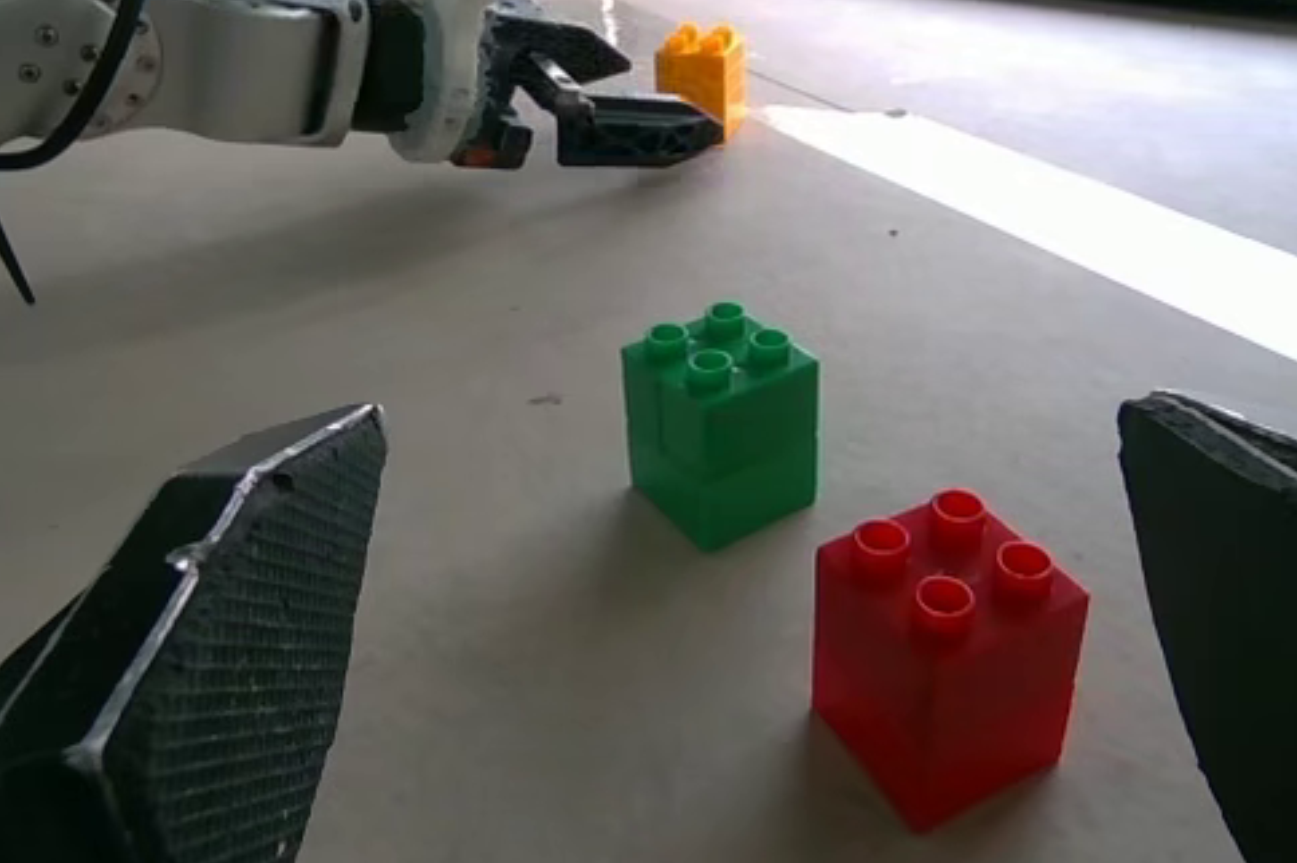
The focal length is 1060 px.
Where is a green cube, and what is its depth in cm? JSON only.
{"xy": [719, 389], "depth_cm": 22.0}
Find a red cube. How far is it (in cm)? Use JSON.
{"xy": [952, 625], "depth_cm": 15.6}
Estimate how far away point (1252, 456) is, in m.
0.08
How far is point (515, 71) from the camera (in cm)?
40.1
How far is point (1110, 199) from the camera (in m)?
0.37
